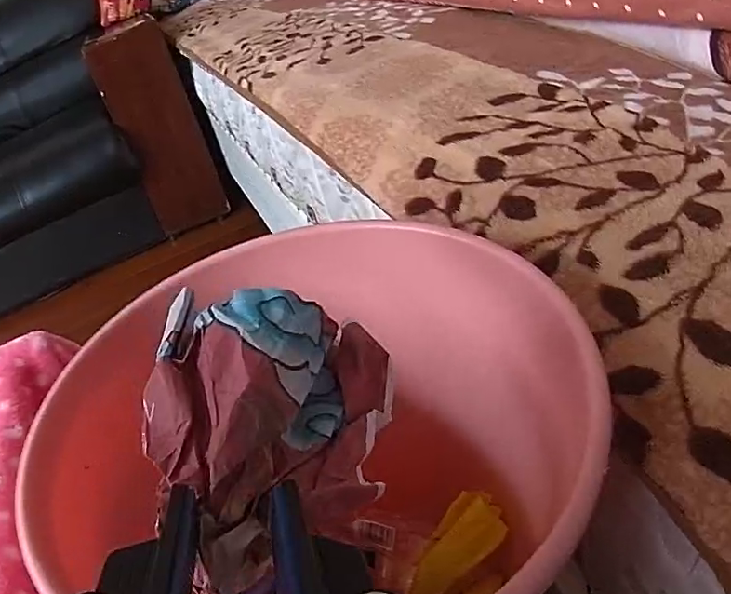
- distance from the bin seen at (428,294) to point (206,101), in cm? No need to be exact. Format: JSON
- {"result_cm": 108}
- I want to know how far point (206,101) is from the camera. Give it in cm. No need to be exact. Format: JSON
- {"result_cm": 120}
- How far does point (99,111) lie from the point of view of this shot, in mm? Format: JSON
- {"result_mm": 1272}
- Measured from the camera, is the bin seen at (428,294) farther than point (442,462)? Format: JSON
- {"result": false}
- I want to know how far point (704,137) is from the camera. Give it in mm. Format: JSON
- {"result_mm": 303}
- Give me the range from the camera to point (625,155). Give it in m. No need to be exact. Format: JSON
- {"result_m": 0.31}
